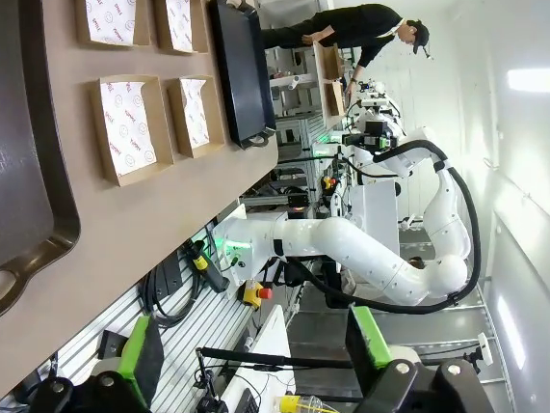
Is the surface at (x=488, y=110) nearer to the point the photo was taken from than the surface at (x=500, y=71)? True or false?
False
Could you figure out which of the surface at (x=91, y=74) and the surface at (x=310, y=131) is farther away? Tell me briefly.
The surface at (x=310, y=131) is more distant.
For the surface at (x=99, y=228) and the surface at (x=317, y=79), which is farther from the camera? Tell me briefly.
Probably the surface at (x=317, y=79).
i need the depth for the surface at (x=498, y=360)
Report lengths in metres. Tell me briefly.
The depth is 2.98 m.
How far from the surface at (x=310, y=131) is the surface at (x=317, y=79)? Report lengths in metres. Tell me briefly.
Around 0.40 m.
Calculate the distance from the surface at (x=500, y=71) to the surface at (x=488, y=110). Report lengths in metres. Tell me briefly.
It comes to 0.68 m.
